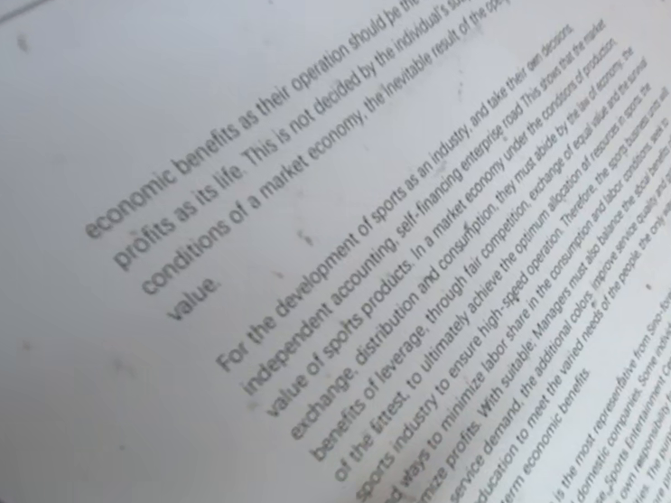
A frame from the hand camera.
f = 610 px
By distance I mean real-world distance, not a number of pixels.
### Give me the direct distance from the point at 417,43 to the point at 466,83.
approximately 1.4 centimeters

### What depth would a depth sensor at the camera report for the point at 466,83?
approximately 15.0 centimeters

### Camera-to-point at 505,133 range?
approximately 15.0 centimeters

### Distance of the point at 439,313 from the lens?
approximately 13.2 centimeters

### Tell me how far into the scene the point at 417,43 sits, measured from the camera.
approximately 14.8 centimeters

